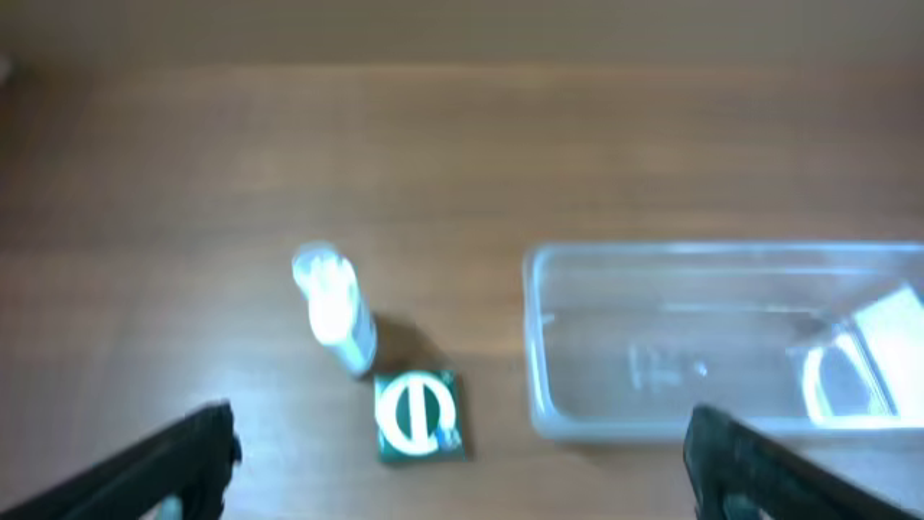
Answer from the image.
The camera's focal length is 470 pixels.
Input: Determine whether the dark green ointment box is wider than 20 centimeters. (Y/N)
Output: N
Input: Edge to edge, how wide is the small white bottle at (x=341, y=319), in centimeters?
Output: 3.8 centimeters
